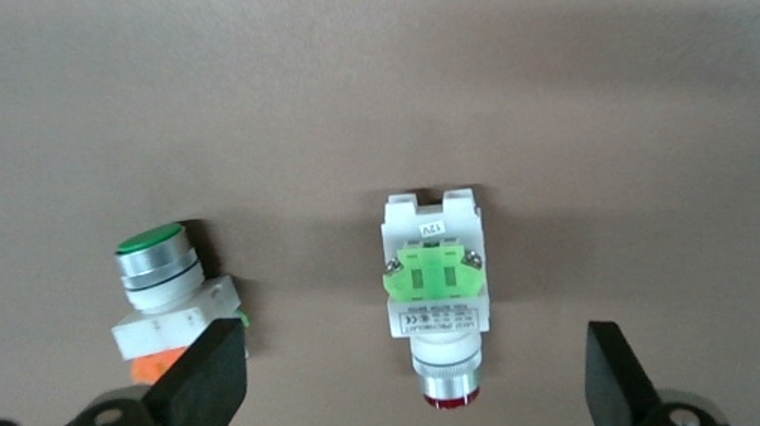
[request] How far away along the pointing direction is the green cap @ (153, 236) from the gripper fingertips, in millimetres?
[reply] around 60 millimetres
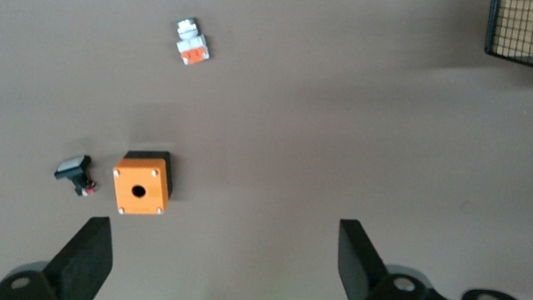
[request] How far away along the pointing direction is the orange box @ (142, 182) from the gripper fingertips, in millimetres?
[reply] around 403 millimetres
